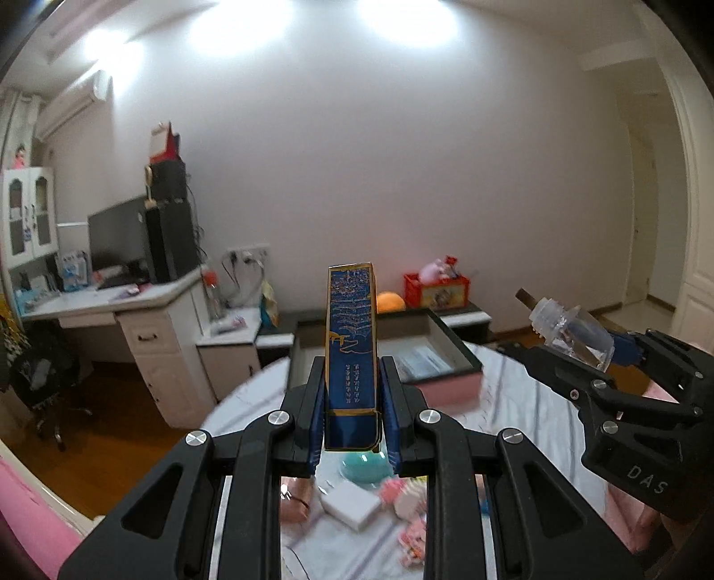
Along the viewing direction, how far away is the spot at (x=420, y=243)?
1506 millimeters
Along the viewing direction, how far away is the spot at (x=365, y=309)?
115 millimeters
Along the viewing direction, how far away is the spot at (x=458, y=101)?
1265 millimeters
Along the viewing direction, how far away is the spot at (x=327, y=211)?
1392 millimeters
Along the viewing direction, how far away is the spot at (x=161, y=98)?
1034 millimeters
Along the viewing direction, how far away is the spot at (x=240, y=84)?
1103 millimeters
